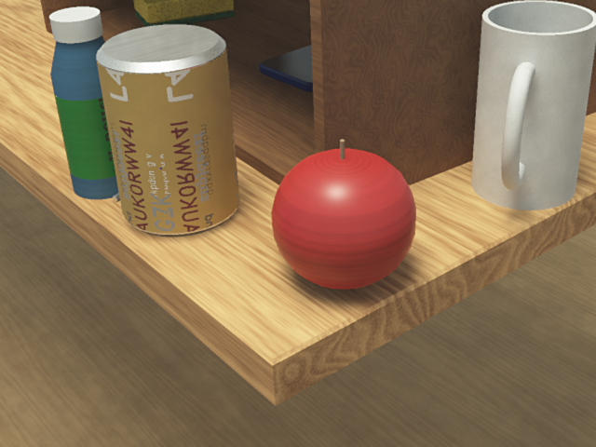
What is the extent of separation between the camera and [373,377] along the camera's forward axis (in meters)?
1.32

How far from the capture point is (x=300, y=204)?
0.43 metres

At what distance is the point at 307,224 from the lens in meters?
0.43

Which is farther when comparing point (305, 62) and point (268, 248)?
point (305, 62)

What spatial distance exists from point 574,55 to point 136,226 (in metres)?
0.27

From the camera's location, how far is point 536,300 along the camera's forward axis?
1.48m

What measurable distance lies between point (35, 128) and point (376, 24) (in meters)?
0.31

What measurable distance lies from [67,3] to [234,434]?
65.2 centimetres

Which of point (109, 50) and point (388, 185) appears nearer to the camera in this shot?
point (388, 185)

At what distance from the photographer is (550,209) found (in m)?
0.53

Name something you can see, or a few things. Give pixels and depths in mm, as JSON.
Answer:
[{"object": "bottle", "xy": [82, 101], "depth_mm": 529}]

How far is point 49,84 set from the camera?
0.75 meters

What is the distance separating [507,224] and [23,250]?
4.422 feet

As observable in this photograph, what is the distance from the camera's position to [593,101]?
0.64m

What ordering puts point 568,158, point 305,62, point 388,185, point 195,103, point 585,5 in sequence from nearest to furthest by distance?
point 388,185 → point 195,103 → point 568,158 → point 585,5 → point 305,62

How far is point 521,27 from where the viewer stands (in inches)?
21.00

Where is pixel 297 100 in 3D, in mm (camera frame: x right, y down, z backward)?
(0, -96, -669)

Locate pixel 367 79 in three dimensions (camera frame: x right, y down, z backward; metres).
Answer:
(0.041, -0.084, -0.504)
